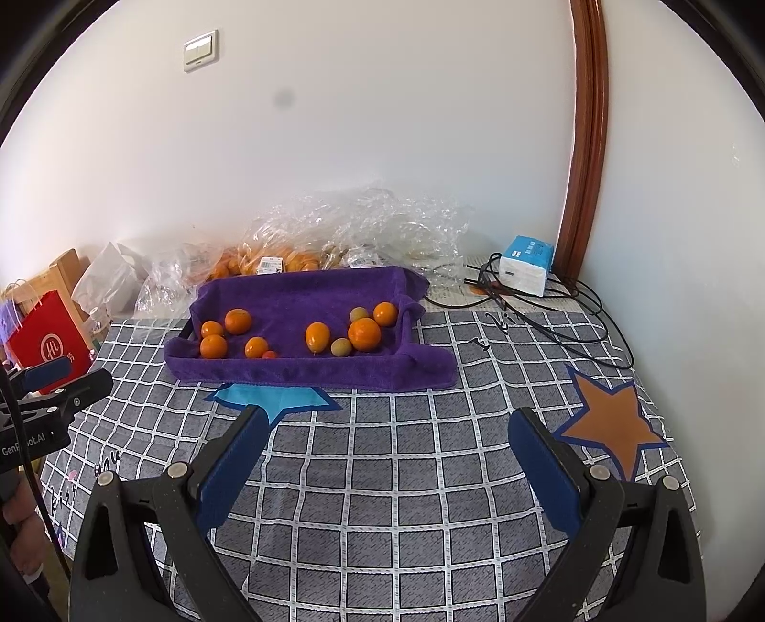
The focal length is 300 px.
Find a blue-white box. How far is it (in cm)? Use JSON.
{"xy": [527, 260], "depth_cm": 46.5}
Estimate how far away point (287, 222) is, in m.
0.512
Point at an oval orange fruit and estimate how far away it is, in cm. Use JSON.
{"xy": [365, 335], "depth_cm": 35.5}
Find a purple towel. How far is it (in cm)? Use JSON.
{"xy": [282, 303], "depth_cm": 45.6}
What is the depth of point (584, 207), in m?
0.496
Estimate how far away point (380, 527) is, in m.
0.206
